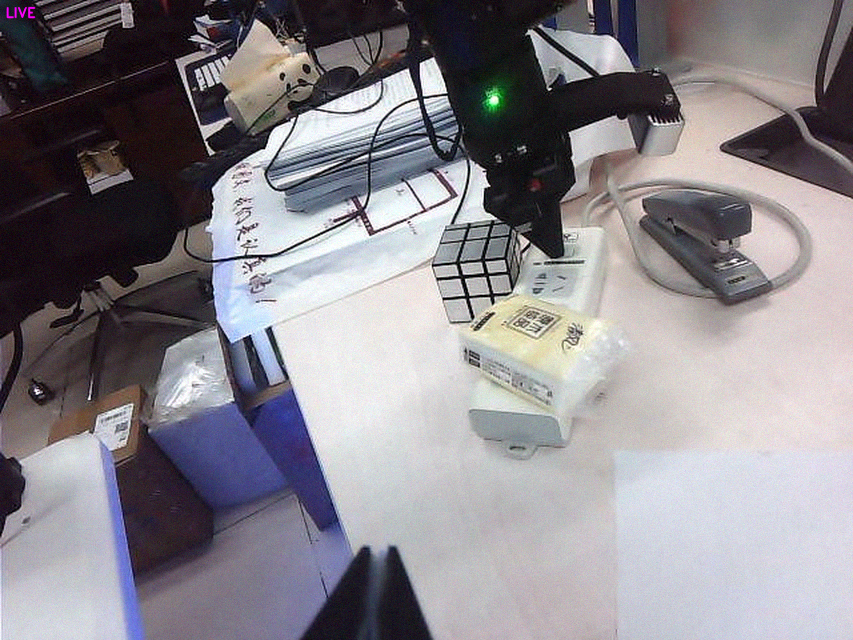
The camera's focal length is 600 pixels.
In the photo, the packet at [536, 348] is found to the right of the gripper.
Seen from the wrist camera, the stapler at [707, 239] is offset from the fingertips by 7.6 inches to the right.
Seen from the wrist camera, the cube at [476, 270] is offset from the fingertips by 1.3 inches to the right.
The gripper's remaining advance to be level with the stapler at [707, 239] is 13.2 inches.
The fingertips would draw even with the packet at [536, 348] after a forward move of 8.5 inches.
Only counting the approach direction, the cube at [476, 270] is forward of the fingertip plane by 13.2 inches.
